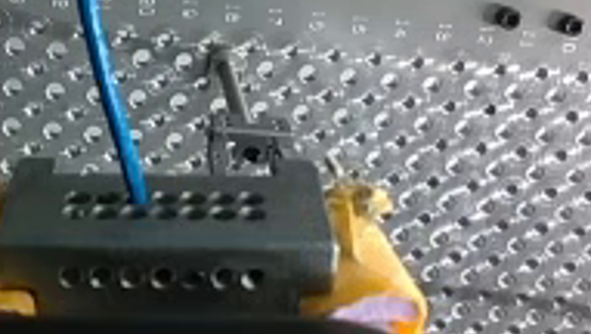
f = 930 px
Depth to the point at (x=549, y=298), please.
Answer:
Depth: 0.532m.
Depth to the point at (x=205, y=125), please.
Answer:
Depth: 0.472m.
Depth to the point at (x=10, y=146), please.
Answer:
Depth: 0.462m.
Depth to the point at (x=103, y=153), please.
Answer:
Depth: 0.470m.
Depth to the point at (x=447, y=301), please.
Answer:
Depth: 0.526m.
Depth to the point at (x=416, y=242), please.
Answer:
Depth: 0.511m.
